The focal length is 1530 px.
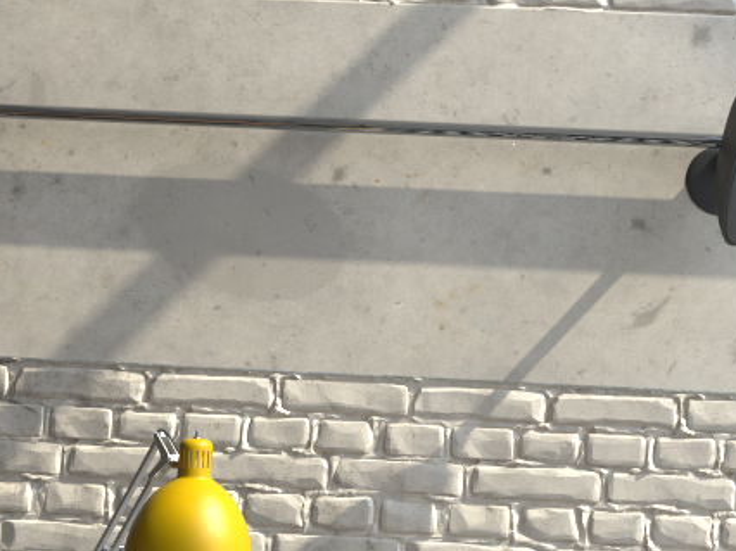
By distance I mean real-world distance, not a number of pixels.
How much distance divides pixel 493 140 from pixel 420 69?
0.70 feet

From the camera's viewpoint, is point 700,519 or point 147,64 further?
point 147,64

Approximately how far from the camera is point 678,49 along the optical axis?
10.2 ft

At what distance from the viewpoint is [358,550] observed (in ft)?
10.2

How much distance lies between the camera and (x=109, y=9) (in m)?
3.25

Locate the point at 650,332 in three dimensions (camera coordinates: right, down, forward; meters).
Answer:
(0.57, 0.12, 3.07)

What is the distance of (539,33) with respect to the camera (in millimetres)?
3145

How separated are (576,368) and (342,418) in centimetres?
48

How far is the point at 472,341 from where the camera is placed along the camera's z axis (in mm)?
3105

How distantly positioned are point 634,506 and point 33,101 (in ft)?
4.91

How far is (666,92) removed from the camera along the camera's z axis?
311 cm

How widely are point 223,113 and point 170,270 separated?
0.34 m

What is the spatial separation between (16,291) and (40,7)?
0.60m

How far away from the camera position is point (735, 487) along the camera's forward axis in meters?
3.03

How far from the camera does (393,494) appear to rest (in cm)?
310

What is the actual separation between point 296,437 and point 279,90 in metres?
0.72

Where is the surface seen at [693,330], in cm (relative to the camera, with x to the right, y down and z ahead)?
(66, 11, 306)

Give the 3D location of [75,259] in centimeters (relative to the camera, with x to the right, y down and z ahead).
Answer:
(-60, -3, 321)

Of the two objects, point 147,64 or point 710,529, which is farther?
point 147,64

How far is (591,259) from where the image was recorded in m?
3.09

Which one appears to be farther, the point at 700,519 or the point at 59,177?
the point at 59,177
